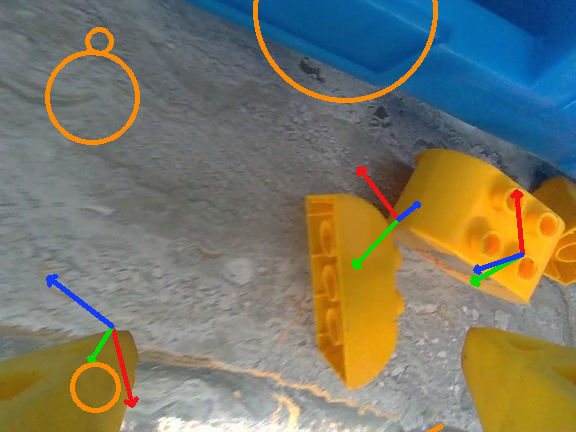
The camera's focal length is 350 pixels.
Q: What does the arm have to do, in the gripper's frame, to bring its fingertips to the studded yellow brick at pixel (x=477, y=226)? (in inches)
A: right 2.3; up 0.8; forward 1.3
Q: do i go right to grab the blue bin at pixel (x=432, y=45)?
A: Yes
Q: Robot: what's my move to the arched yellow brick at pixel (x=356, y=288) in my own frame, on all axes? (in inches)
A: right 0.7; up 0.1; forward 0.9
